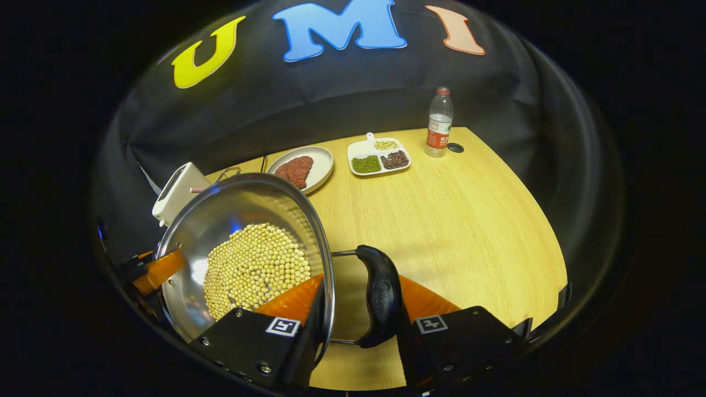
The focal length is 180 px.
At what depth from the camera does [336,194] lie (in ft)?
1.363

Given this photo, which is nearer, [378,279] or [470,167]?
[378,279]

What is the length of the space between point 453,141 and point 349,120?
35.3 centimetres

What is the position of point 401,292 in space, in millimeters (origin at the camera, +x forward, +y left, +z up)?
(100, -31, -67)

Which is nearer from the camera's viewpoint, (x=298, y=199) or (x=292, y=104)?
(x=298, y=199)

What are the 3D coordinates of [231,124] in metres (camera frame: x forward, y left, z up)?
(0.440, 0.414, 0.304)

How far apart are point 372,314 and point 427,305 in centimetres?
3.4

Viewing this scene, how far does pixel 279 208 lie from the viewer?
186 mm

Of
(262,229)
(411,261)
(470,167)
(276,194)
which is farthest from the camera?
(470,167)

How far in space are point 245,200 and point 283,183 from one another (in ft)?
0.249

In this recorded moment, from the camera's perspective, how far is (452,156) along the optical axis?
0.441 metres

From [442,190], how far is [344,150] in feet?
1.048

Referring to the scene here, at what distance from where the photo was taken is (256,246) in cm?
19.3

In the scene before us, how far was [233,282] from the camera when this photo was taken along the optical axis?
0.162 m

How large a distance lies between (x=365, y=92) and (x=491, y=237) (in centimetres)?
53.6

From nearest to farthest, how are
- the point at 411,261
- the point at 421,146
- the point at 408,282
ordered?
the point at 408,282 < the point at 411,261 < the point at 421,146

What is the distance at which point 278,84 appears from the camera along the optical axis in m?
0.369

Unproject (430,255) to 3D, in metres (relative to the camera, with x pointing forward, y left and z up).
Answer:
(0.280, -0.135, -0.104)

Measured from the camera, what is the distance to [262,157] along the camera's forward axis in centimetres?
58.7

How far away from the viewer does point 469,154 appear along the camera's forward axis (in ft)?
1.442

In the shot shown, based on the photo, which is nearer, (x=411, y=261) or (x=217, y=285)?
(x=217, y=285)

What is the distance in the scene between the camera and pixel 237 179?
178 millimetres

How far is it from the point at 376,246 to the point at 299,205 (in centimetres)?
20.9
